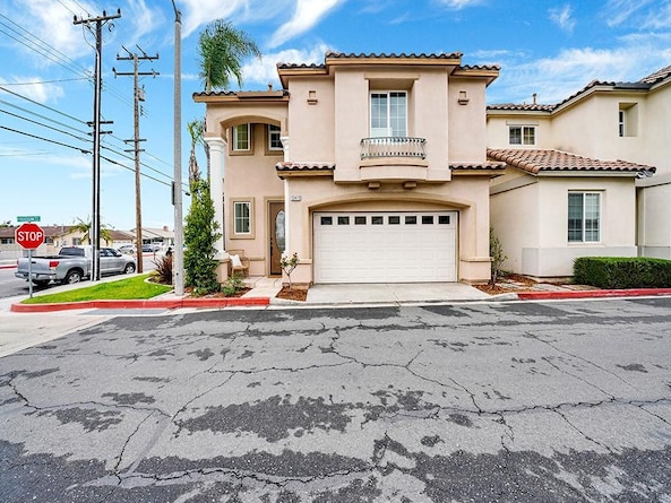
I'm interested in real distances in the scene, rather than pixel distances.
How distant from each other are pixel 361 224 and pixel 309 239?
1.99m

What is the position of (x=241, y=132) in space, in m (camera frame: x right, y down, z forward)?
(-4.10, -5.18, 12.92)

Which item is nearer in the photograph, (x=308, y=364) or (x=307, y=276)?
(x=308, y=364)

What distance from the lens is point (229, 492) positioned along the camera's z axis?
220cm

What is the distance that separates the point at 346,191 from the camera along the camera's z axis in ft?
33.1

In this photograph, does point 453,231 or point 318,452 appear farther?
point 453,231

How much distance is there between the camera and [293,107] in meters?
10.5

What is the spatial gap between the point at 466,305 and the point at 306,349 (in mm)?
4923

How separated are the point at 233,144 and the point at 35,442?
1218 cm

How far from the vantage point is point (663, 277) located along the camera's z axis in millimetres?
9419

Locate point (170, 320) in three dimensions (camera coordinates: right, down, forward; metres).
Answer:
(-3.82, 1.58, 6.90)

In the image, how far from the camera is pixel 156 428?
297cm

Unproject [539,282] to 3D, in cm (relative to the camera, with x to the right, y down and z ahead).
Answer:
(714, 106, 1064)

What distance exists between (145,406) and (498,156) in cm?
1447

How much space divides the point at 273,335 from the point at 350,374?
2.21 metres

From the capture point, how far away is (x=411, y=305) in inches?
314

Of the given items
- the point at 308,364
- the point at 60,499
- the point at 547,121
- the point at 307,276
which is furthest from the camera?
the point at 547,121

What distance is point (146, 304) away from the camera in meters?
8.14

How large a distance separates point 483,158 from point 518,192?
249 cm

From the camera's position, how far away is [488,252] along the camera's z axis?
10355mm

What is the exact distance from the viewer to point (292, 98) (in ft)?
34.3

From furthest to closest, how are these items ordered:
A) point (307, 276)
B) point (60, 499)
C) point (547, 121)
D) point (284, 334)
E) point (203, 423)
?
1. point (547, 121)
2. point (307, 276)
3. point (284, 334)
4. point (203, 423)
5. point (60, 499)

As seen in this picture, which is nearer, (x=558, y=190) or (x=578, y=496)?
(x=578, y=496)
